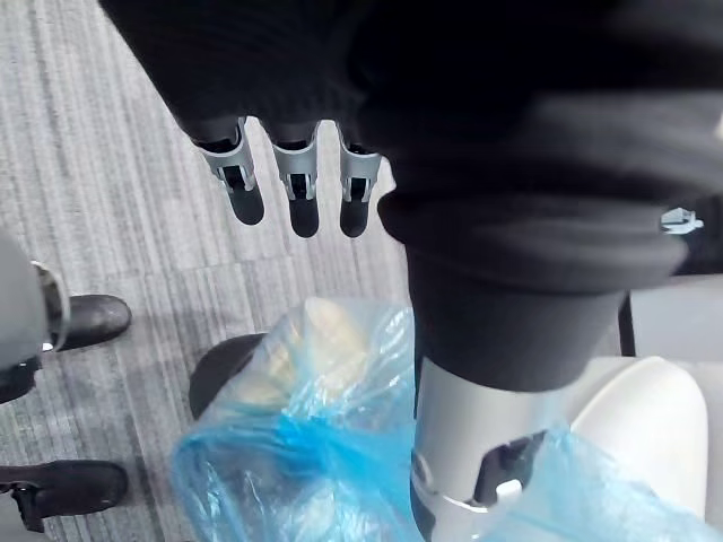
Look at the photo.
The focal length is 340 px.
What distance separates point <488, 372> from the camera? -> Roughly 6.7 cm.
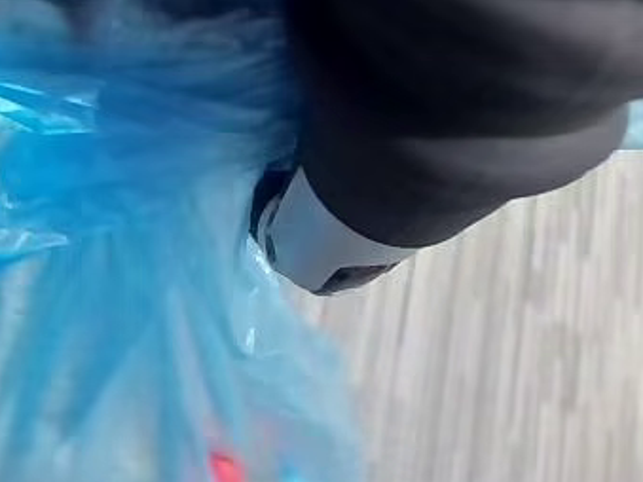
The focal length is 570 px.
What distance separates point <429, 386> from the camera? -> Roughly 99.7 cm.
